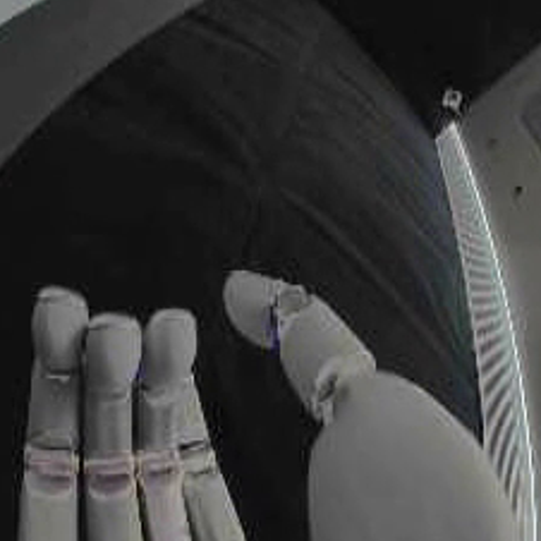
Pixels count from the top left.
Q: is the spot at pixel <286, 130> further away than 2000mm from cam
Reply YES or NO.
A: NO
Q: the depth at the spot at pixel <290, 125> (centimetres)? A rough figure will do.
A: 140cm
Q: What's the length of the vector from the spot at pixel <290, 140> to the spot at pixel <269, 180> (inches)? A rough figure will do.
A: 11in
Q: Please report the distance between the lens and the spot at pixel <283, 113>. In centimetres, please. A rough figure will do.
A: 140cm
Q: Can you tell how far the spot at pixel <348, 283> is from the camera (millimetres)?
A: 1238mm
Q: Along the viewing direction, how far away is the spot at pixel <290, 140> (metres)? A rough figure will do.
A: 1.35m
